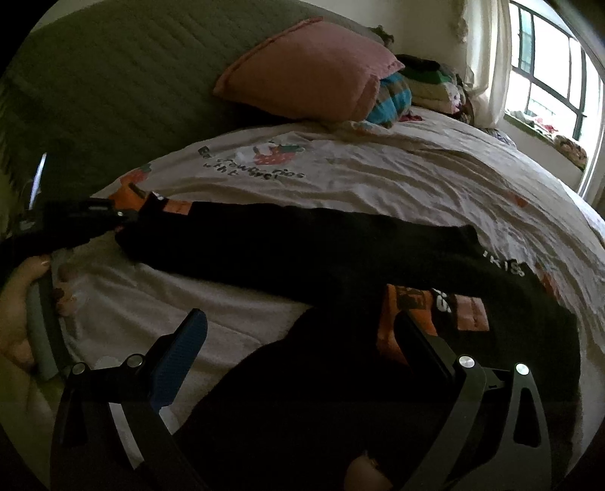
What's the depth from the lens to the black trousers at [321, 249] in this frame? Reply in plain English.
Looks like 250 millimetres.
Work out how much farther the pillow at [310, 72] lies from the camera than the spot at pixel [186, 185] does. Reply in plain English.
The gap is 133 millimetres.
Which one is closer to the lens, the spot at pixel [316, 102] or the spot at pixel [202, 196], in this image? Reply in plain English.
That's the spot at pixel [202, 196].
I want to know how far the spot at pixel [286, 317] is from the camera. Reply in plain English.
Approximately 198 millimetres.
